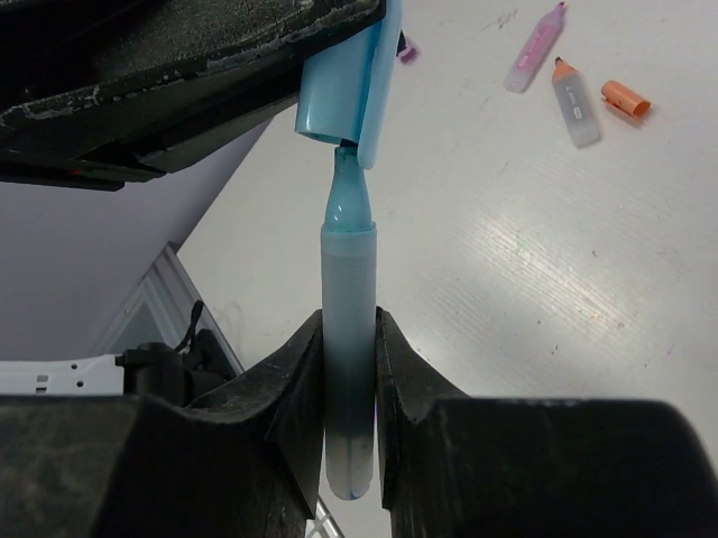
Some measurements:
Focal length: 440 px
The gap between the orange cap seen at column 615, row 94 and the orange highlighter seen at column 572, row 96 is 0.011 m.
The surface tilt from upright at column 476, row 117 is 90°.
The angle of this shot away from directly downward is 37°.
